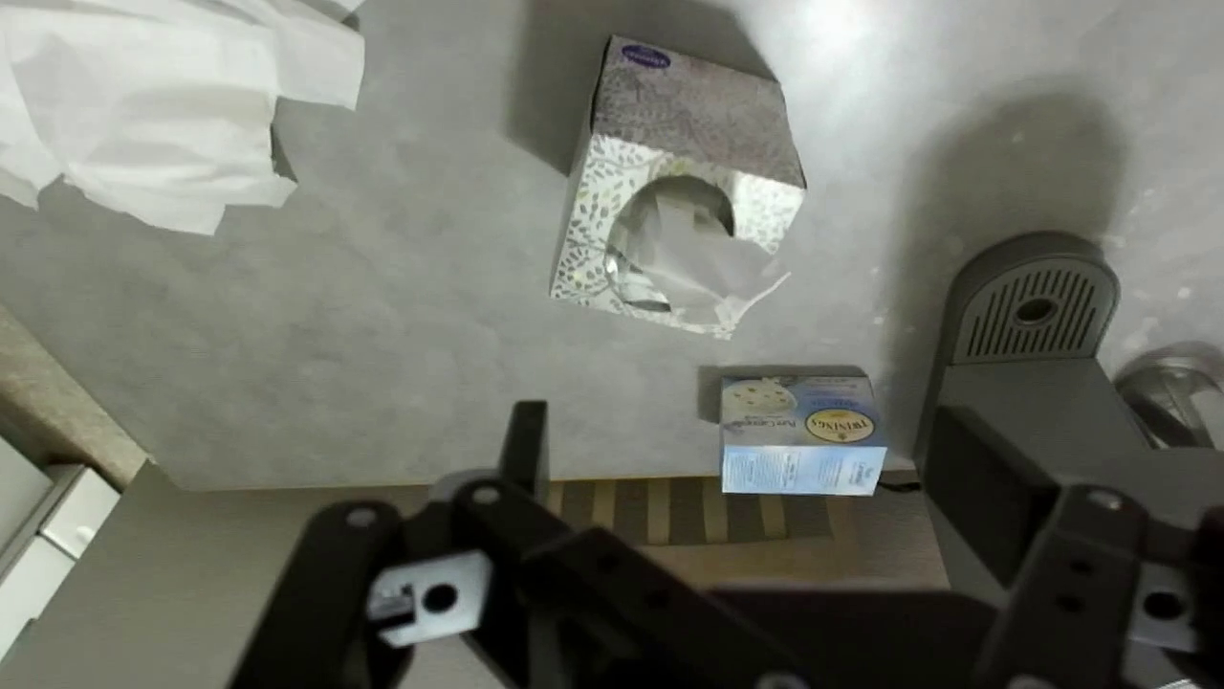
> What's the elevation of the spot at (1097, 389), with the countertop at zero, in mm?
63 mm
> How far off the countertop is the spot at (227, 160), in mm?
73 mm
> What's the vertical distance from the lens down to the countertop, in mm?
444 mm
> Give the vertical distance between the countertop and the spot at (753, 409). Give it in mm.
43 mm
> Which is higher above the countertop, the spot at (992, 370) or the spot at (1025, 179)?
the spot at (992, 370)
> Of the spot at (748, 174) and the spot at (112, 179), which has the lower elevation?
the spot at (112, 179)
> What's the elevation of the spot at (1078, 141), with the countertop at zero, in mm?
0 mm
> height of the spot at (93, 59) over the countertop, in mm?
60 mm
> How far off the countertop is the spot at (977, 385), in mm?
51 mm
